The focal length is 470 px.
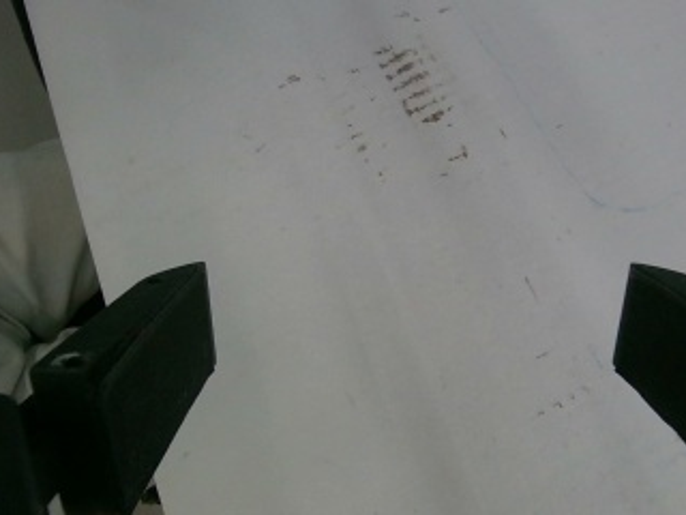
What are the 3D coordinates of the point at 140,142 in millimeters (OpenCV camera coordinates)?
(-137, -78, 324)

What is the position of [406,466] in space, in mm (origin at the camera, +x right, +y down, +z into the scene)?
(34, 112, 247)

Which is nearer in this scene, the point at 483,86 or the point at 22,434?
the point at 22,434

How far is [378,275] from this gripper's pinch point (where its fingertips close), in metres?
0.170

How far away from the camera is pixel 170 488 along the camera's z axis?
25.4 cm

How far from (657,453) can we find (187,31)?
0.410m

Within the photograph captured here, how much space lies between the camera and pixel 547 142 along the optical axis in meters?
0.301

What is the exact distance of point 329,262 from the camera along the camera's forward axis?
0.286 m

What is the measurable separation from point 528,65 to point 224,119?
0.217 m

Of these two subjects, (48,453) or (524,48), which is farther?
(524,48)

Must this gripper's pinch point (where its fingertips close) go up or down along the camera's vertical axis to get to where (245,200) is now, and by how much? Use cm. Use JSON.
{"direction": "up", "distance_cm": 4.3}

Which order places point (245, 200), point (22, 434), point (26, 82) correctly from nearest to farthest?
point (22, 434) < point (245, 200) < point (26, 82)

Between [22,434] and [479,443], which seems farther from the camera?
[479,443]

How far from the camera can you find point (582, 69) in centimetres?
31.7

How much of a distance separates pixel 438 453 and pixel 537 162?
19.1 centimetres

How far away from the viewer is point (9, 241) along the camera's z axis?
1.464ft

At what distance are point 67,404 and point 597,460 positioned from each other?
0.263m

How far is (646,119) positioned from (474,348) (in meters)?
0.199

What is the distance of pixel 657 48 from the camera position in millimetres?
318

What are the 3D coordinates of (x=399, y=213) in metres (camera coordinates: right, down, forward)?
(0.036, -0.028, 0.293)

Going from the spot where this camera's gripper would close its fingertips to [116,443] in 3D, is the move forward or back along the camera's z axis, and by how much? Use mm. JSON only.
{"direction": "back", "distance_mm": 48}

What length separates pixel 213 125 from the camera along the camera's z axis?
0.324 m

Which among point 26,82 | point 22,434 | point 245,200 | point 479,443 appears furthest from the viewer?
point 26,82

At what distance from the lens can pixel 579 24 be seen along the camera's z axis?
330 millimetres

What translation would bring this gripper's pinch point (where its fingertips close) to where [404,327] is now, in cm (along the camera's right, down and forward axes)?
(2.1, 3.4, 15.8)

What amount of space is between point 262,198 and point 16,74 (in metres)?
1.260

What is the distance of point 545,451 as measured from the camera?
0.243 m
